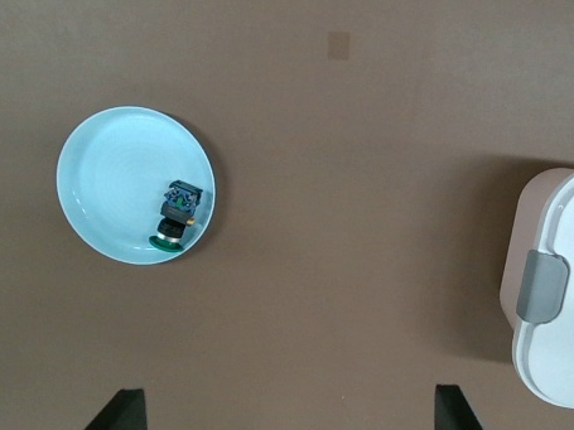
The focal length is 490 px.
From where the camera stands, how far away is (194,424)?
659 millimetres

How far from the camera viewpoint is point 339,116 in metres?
0.55

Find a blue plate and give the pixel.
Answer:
(107, 180)

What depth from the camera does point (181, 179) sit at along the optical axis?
0.58m

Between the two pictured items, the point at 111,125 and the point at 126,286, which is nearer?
the point at 111,125

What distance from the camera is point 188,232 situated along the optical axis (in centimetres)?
57.7

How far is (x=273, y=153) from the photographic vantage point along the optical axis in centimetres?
56.3

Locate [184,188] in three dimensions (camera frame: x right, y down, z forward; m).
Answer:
(-0.114, -0.030, 0.560)

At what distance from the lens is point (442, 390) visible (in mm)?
140

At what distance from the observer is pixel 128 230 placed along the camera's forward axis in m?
0.60

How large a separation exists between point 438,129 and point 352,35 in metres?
0.14

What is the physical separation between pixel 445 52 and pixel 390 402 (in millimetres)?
435

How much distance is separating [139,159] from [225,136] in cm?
10.3

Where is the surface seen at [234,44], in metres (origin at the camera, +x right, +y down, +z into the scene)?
(-0.057, -0.187, 0.539)

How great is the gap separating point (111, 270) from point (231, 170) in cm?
19.8

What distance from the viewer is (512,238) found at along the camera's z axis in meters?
0.54

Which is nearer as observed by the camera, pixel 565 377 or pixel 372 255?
pixel 565 377

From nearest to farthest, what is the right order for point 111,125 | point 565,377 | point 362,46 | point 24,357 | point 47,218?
point 565,377 → point 362,46 → point 111,125 → point 47,218 → point 24,357
